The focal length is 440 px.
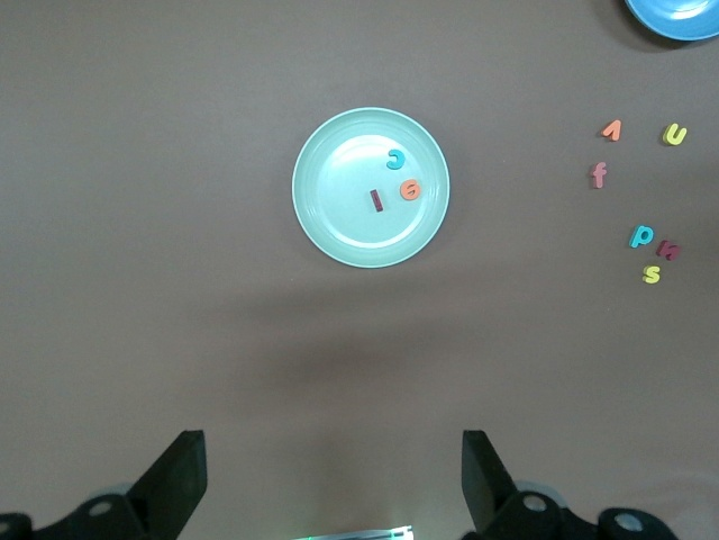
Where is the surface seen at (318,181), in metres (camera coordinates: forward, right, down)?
(0.558, -0.057, -0.119)

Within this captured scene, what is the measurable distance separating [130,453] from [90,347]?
0.170m

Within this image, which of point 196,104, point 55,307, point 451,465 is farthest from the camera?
point 451,465

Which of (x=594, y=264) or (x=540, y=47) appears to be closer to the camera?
(x=540, y=47)

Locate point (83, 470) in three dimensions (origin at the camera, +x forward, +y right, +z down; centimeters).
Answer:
(63.6, -41.2, 28.9)

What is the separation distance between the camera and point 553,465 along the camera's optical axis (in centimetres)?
66.5

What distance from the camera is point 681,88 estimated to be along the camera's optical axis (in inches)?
22.12

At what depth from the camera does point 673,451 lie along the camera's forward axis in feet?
2.196

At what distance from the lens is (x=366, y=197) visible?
1.860ft

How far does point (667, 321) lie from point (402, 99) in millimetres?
493

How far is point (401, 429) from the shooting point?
2.110 feet

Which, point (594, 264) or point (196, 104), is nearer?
point (196, 104)

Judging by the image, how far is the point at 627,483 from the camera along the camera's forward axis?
677mm

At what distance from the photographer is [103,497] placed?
106 millimetres

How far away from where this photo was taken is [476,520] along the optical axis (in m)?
0.128

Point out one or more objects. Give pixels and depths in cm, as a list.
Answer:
- green plate (337,219): 57.1 cm

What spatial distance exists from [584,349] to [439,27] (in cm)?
48.2

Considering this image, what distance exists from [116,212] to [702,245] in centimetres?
80.1
